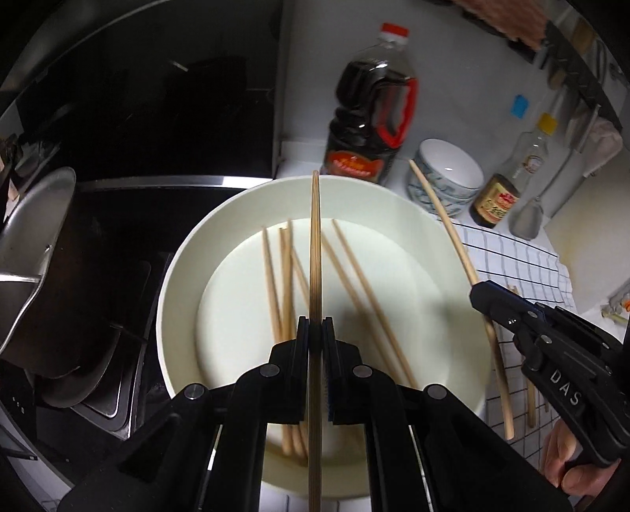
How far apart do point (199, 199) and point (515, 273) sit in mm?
548

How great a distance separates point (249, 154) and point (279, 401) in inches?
12.59

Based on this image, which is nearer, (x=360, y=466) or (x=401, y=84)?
(x=360, y=466)

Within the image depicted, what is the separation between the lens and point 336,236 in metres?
0.275

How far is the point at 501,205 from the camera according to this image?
324 mm

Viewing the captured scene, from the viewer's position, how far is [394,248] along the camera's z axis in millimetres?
281

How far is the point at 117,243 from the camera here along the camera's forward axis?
26.0 centimetres

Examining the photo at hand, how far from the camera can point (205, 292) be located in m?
0.218

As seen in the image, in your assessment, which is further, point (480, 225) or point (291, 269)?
point (480, 225)

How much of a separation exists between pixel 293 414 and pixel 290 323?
150mm

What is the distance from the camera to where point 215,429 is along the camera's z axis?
6.0 centimetres

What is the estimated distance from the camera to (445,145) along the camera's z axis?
322 mm

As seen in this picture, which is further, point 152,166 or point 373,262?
point 152,166

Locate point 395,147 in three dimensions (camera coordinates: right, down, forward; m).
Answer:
(0.102, -0.148, 0.271)

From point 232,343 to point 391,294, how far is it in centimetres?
16.6

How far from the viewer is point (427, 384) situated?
0.198 metres

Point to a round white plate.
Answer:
[189,275]

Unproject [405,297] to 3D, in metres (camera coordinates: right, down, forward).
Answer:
(0.098, 0.036, 0.248)
